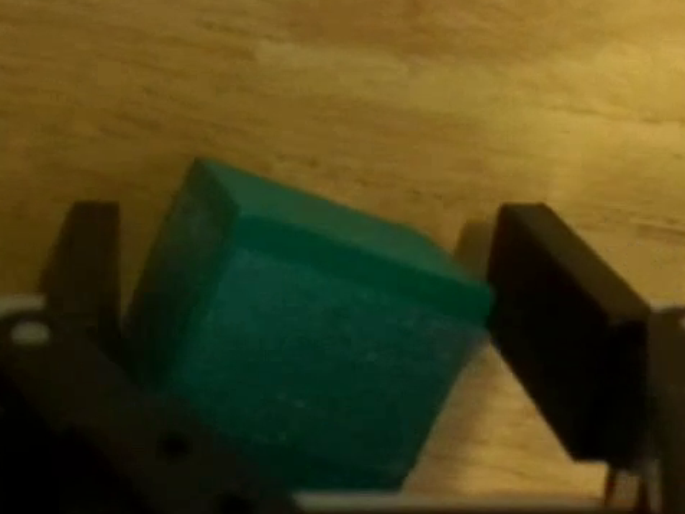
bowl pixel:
not in frame
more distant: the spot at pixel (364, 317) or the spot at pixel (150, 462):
the spot at pixel (364, 317)
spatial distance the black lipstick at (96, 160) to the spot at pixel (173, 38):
black lipstick not visible
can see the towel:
no
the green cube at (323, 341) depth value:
14.3 centimetres
